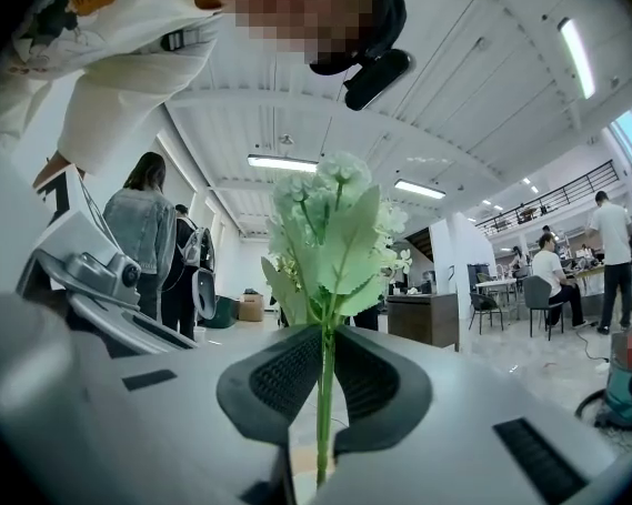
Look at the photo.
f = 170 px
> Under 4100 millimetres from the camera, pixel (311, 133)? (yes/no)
Yes
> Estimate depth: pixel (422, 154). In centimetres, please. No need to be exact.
Approximately 214 centimetres
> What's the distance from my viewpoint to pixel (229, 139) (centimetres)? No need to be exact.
Approximately 215 centimetres
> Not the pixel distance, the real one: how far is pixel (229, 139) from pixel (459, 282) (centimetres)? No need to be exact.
Approximately 534 centimetres
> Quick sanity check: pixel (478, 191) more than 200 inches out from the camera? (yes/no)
No
